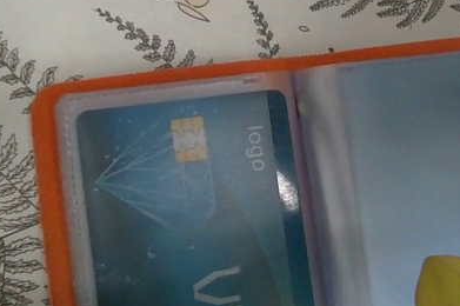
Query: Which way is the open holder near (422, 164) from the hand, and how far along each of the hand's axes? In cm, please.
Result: 6.5 cm to the right, 0.5 cm up, 3.8 cm forward.
